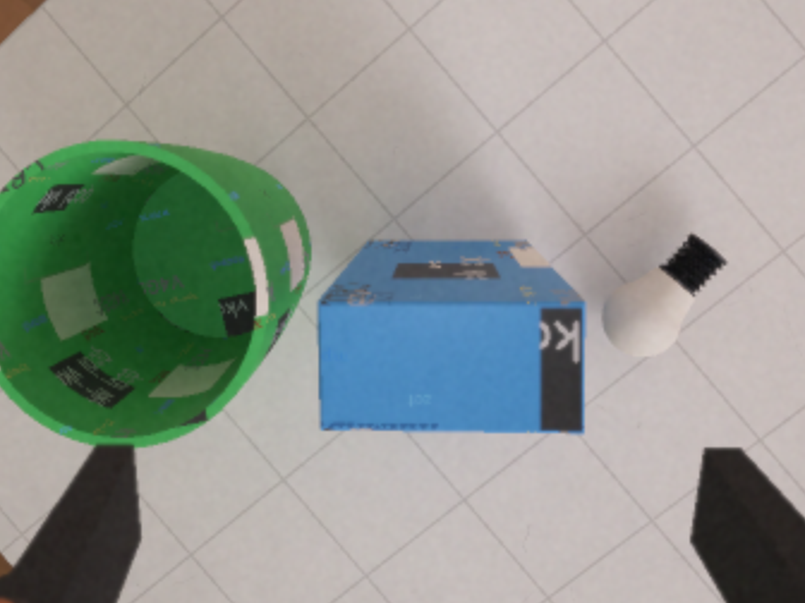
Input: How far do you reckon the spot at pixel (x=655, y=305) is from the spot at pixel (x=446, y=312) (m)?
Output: 0.132
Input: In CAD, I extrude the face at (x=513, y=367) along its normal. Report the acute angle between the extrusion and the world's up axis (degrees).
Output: 0
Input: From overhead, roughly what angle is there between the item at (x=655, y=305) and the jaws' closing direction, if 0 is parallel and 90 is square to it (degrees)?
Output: 49
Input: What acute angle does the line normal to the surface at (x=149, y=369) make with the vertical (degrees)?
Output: 87
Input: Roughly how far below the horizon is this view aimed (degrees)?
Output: 79
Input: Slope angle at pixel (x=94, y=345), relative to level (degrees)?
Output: 88
